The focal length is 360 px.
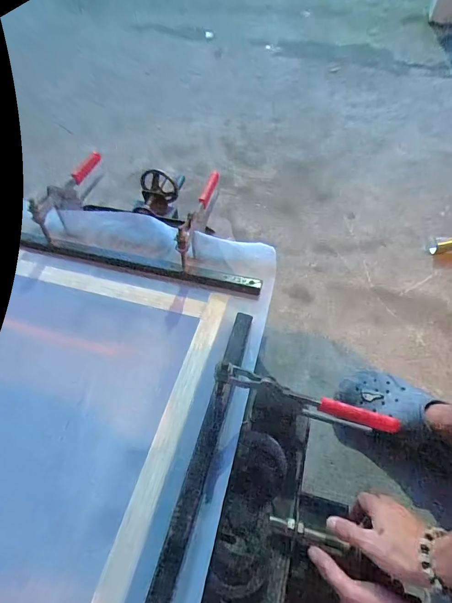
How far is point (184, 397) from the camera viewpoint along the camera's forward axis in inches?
22.71

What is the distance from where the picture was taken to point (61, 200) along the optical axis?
747 mm

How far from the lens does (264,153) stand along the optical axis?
44.14 inches

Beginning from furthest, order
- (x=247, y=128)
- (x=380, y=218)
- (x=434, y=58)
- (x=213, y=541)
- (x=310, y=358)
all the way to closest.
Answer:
(x=434, y=58) > (x=247, y=128) > (x=380, y=218) > (x=310, y=358) > (x=213, y=541)

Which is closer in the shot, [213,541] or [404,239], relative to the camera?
[213,541]

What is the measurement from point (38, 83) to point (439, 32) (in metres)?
1.672

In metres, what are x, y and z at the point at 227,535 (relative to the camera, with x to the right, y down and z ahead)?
(0.002, 0.313, 0.480)

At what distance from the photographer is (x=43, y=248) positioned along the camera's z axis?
759 millimetres

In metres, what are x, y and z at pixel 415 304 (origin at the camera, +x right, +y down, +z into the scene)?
(0.408, 0.005, 0.773)

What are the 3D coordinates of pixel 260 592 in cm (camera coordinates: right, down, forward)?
(4.3, 36.3, 44.8)

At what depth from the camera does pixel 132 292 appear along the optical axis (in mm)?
683

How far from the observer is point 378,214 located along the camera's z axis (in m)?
0.948

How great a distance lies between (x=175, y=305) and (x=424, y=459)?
48.2 cm

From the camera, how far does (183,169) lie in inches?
40.78

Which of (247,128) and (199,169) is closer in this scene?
(199,169)

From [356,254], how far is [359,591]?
647 mm

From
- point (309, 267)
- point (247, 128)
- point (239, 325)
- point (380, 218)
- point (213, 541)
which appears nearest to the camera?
point (213, 541)

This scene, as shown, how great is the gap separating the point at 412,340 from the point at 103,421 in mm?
609

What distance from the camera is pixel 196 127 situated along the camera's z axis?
1.206 metres

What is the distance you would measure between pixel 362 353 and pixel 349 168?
634mm

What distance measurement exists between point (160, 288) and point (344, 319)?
0.383 metres

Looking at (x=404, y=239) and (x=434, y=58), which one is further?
(x=434, y=58)

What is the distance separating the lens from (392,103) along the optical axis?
1.195 metres
